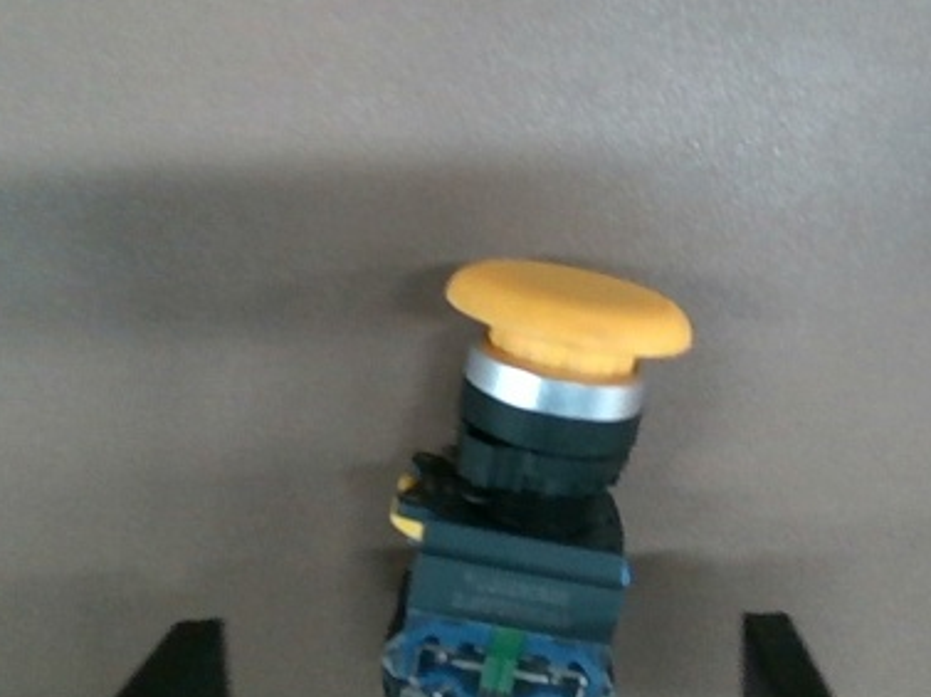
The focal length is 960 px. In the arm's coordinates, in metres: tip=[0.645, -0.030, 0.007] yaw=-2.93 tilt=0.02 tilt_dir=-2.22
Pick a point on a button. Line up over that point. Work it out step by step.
Button: pixel (522, 512)
Spot straight below the gripper: (483, 641)
Error right in the picture ≈ 0.007 m
Error up in the picture ≈ 0.027 m
Picture right, in the arm's axes = (cos(yaw), sin(yaw)) = (cos(-2.93), sin(-2.93)) = (-0.978, -0.210)
Picture up, in the arm's axes = (-sin(yaw), cos(yaw)) = (0.210, -0.978)
Move = error right · picture right + error up · picture up = 0.007 · (-0.978, -0.210) + 0.027 · (0.210, -0.978) = (-0.001, -0.028) m
Target = tip + move = (0.645, -0.030) + (-0.001, -0.028) = (0.644, -0.058) m
Distance to move = √((-0.001)² + (-0.028)²) = 0.028 m
Lined up before the move (within 0.02 m)? 0.028 ≥ 0.02, so no
